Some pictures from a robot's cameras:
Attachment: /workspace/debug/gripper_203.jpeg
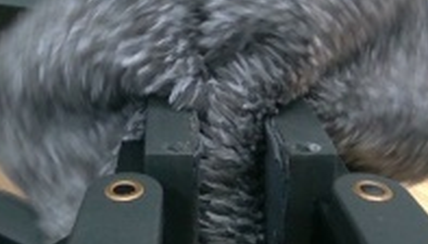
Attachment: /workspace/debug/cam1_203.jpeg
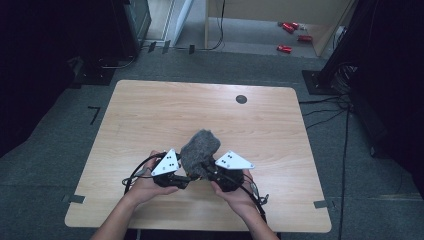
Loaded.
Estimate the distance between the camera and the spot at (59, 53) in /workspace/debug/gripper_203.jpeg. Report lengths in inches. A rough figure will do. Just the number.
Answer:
3
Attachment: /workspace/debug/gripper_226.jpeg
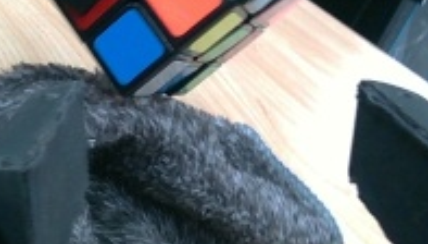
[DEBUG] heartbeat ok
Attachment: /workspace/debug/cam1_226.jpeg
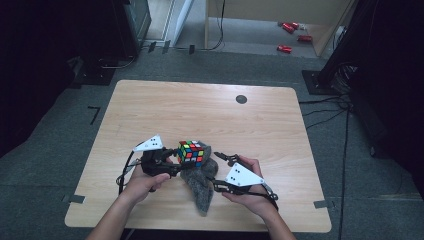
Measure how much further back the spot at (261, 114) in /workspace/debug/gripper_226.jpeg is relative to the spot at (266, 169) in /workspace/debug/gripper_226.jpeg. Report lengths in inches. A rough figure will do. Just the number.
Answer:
5
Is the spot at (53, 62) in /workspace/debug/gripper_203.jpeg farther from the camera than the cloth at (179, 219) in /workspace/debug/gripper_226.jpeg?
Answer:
no
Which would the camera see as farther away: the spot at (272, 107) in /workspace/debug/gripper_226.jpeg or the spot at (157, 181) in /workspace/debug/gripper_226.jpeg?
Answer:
spot at (272, 107) in /workspace/debug/gripper_226.jpeg
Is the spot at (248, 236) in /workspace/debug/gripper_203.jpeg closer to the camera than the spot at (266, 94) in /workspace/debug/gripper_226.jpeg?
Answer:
yes
